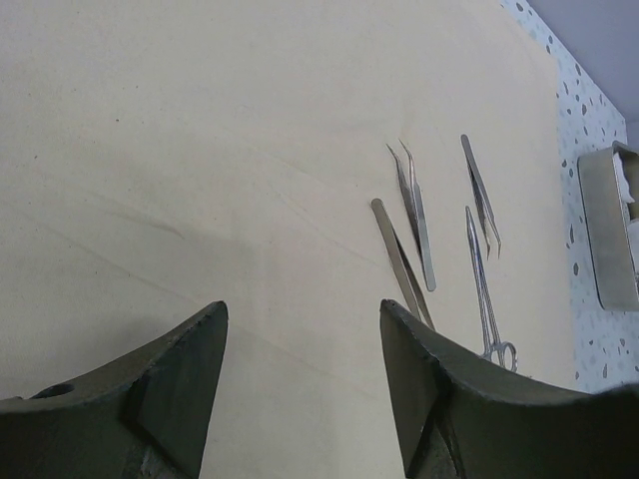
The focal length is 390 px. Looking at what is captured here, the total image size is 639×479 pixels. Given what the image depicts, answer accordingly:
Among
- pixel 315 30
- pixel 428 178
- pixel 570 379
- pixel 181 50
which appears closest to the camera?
pixel 181 50

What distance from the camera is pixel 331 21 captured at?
0.275 meters

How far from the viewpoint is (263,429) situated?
0.201 m

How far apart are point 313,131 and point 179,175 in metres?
0.094

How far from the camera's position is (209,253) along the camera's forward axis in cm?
19.6

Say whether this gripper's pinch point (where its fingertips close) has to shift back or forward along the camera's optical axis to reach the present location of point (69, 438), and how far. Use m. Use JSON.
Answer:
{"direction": "back", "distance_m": 0.095}

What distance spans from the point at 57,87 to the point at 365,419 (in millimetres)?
240

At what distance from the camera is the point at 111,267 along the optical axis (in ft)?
0.552

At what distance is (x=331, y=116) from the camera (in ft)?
0.860

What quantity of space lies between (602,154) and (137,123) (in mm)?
584

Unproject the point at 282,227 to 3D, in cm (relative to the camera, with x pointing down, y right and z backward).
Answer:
(-0.9, -2.5, -22.5)

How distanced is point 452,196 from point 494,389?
0.942 ft

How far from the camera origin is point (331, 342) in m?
0.236

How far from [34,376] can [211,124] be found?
138 millimetres

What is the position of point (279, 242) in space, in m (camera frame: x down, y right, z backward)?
(0.000, -0.027, -0.223)

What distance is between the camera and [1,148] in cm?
15.0

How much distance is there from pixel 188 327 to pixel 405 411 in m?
0.067

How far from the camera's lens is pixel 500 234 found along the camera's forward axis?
381mm

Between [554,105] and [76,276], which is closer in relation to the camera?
[76,276]

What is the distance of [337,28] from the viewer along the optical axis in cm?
27.8

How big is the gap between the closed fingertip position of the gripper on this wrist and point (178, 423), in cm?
6.4

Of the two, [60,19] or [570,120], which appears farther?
[570,120]

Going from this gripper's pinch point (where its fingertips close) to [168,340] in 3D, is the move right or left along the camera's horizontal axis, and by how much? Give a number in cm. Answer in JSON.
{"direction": "left", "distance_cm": 3.4}

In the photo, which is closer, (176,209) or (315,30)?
(176,209)

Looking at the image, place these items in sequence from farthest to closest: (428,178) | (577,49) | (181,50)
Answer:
(577,49) → (428,178) → (181,50)

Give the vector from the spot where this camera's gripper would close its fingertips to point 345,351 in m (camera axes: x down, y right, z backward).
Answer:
(0.043, 0.021, -0.093)

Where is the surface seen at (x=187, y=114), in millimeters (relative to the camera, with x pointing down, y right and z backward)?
(-66, -71, -199)
